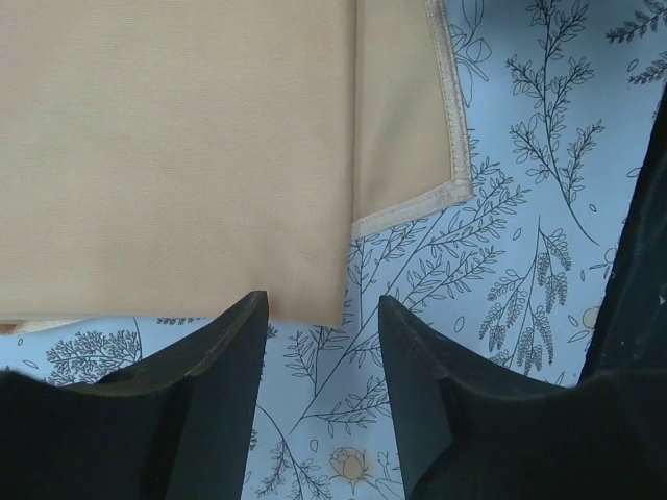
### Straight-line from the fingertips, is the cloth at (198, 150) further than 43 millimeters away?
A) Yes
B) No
A) Yes

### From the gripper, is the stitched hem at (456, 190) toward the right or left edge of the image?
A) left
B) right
B) right

